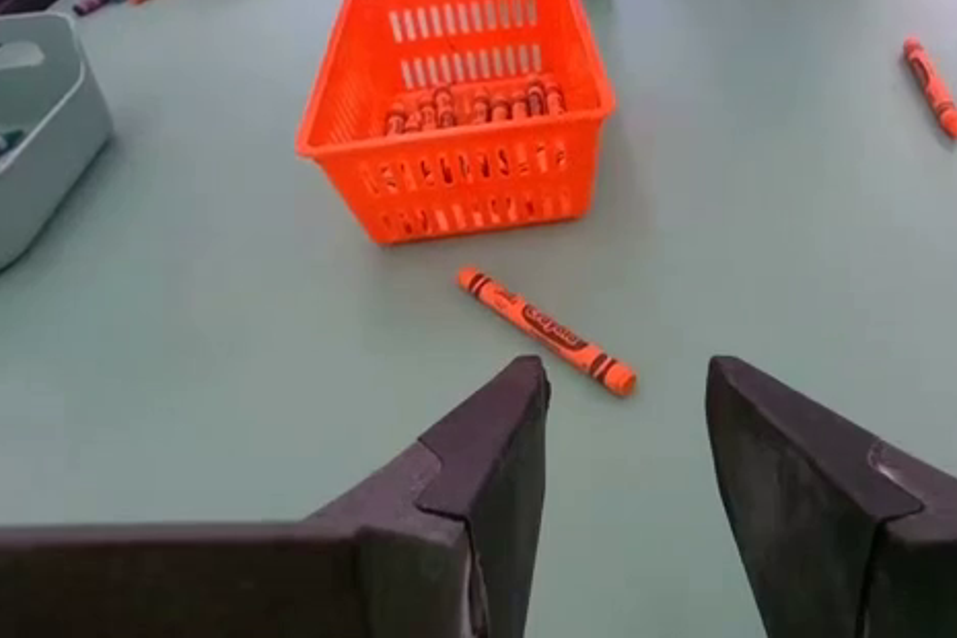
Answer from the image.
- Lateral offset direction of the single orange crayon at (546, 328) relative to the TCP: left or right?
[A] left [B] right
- A
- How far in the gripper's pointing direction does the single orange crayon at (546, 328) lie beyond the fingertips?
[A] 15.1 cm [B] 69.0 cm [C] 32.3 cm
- A
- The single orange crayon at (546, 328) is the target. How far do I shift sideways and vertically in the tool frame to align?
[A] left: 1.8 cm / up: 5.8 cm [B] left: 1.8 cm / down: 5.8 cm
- B
